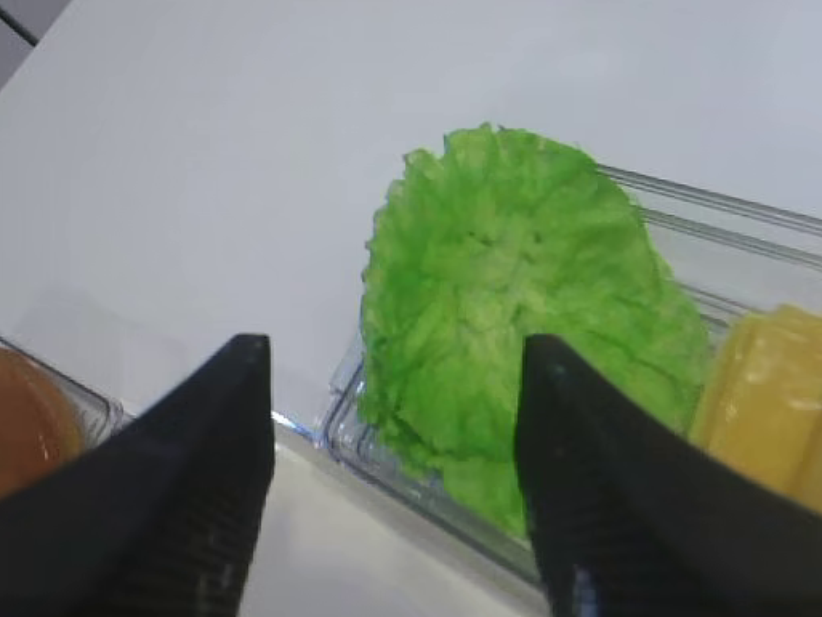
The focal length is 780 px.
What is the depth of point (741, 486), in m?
0.07
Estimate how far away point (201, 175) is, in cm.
47.8
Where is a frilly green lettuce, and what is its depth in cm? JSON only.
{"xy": [519, 289], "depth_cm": 28.4}
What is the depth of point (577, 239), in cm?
28.1
